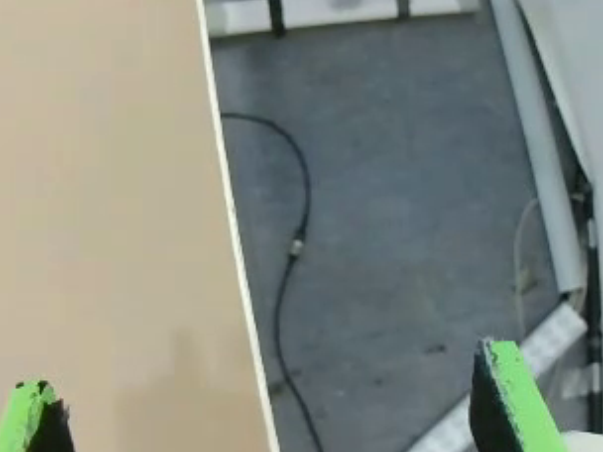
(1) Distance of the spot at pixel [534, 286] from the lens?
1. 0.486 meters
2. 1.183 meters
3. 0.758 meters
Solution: 2. 1.183 meters
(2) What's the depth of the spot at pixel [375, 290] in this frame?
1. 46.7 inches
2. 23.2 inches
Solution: 1. 46.7 inches
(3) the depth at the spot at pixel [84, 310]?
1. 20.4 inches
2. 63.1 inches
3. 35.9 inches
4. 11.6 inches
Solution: 4. 11.6 inches
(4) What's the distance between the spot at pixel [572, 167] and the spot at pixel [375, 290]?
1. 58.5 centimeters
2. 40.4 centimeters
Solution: 2. 40.4 centimeters
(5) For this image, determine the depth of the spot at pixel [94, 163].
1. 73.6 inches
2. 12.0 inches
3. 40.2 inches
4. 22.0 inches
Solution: 2. 12.0 inches
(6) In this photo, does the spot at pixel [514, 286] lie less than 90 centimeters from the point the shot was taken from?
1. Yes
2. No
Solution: 2. No
